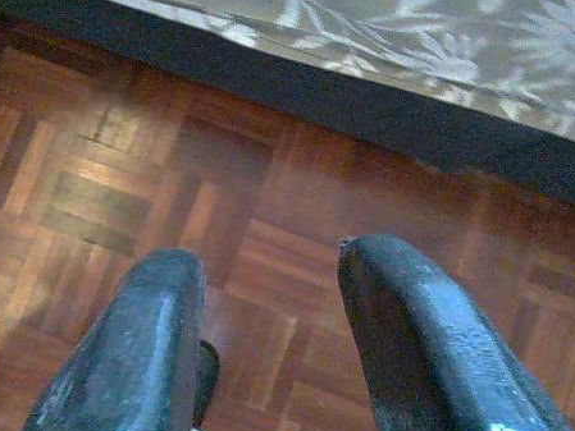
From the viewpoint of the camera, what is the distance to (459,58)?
438 mm

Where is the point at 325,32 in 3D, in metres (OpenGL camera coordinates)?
(0.033, 0.158, -0.450)

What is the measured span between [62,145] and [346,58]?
0.409m

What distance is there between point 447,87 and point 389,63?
0.059 metres

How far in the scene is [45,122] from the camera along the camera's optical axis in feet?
2.209

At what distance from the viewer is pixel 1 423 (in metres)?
0.653

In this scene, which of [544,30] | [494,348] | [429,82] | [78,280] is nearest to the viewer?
[494,348]

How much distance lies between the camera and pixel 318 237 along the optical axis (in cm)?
69.6

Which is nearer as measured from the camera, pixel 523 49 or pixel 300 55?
pixel 523 49

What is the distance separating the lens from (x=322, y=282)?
0.689m

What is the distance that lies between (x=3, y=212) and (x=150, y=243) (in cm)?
19.8

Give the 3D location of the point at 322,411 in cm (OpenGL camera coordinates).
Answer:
(4.5, -25.8, -67.2)

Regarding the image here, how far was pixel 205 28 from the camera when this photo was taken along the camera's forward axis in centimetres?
48.4

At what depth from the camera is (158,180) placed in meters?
0.682

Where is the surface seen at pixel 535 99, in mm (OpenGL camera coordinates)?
(219, 103, -462)

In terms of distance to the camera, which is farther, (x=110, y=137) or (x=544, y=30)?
(x=110, y=137)

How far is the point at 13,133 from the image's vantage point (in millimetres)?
670

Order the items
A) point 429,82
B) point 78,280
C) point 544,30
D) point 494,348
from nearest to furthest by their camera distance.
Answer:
1. point 494,348
2. point 544,30
3. point 429,82
4. point 78,280

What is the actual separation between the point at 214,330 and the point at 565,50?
1.636 feet

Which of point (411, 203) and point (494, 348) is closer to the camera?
point (494, 348)

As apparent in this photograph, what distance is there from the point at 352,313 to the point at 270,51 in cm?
42.9

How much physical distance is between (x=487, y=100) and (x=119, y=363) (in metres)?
0.480

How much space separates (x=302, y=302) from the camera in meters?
0.684
